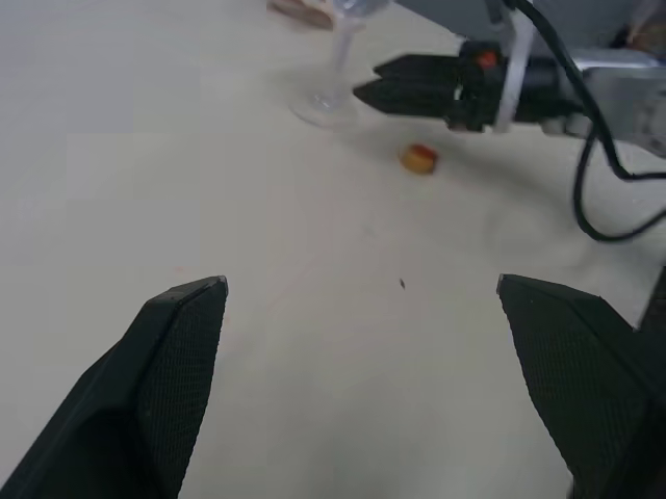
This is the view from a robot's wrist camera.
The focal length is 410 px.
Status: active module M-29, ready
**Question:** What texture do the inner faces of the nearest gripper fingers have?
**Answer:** They have a fine ridged texture.

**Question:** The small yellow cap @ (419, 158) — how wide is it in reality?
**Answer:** I'd say 30 mm.

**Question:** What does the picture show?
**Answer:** Two dark gripper fingers are over a pale surface, with another robot gripper, a clear stemmed glass and a small orange-and-red object beyond them.

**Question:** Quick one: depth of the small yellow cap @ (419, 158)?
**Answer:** That's 338 mm.

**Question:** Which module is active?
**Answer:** The active module is M-29.

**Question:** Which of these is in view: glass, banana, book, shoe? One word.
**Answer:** Glass

